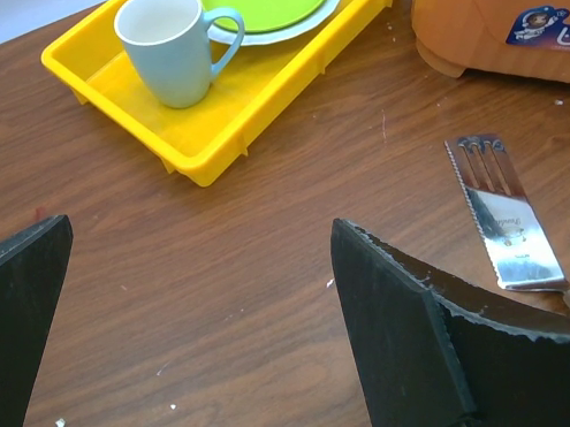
> distance gripper fingertips→the tray located at <220, 139> in inches? Number only.
9.2
> how far forward must the claw go to be level with the slotted spatula located at <519, 249>
Report lengths in inches. Number only.
3.6
> Which way to the slotted spatula located at <519, 249> from the tool tip, left or right?
right
